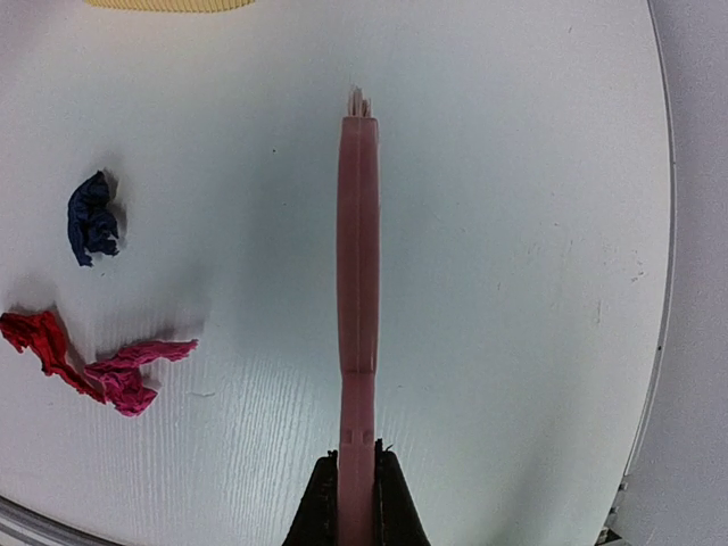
### Which is more close to camera, the spot at pixel (617, 271) or the spot at pixel (201, 198)?
(A) the spot at pixel (617, 271)
(B) the spot at pixel (201, 198)
B

### Is it the spot at pixel (192, 405) or the spot at pixel (542, 255) that's farther from the camera?
(A) the spot at pixel (542, 255)
(B) the spot at pixel (192, 405)
A

### I'm checking: the spot at pixel (631, 261) further than 60 centimeters from the camera?
(A) Yes
(B) No
B

### How far back from the lens is the spot at pixel (429, 48)?
(A) 37 centimeters
(B) 26 centimeters
(C) 54 centimeters
(D) 79 centimeters
B

